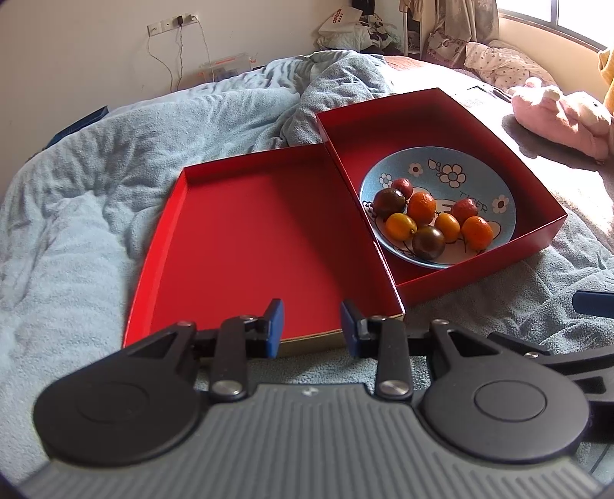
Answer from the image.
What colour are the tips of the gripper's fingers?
The tips of the gripper's fingers are blue.
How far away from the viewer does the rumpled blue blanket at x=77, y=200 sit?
roughly 354 mm
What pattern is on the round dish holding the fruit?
It has a pattern of flowers.
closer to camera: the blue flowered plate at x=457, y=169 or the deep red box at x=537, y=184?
the deep red box
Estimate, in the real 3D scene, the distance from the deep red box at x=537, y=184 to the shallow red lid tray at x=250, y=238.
roughly 373 mm
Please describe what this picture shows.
A robot gripper faces two open red boxes on a rumpled blanket, one of them empty and the other holding a dish of round fruit.
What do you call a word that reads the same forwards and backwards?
A palindrome
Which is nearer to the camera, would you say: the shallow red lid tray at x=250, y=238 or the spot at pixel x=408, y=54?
the shallow red lid tray at x=250, y=238
